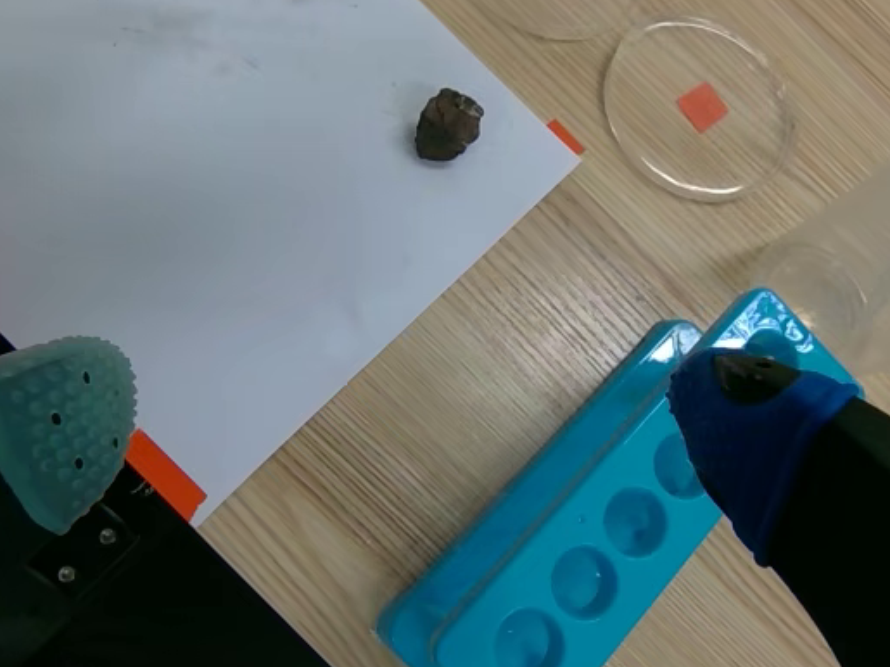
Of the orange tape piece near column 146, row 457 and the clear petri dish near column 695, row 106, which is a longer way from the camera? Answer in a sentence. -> Checking the orange tape piece near column 146, row 457 against the clear petri dish near column 695, row 106, the farther from the camera turns out to be the clear petri dish.
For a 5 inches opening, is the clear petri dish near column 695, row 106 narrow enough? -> Yes
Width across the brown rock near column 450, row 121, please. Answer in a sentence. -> Width-wise, the brown rock near column 450, row 121 comes in at 1.0 inches.
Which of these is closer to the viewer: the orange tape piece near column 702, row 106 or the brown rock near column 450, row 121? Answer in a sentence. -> In the depth comparison of the orange tape piece near column 702, row 106 and the brown rock near column 450, row 121, the closer one is the brown rock.
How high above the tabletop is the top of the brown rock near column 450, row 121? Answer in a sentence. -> The top of the brown rock near column 450, row 121 is 0.8 inches above the tabletop.
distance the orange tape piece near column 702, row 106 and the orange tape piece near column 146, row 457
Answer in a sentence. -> The real-world distance between the orange tape piece near column 702, row 106 and the orange tape piece near column 146, row 457 is approximately 11.0 inches.
